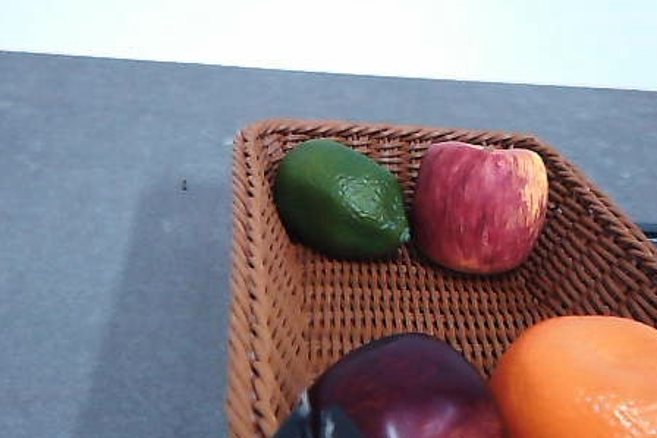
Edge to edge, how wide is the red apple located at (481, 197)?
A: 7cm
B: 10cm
A
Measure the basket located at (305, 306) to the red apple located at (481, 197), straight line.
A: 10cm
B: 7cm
A
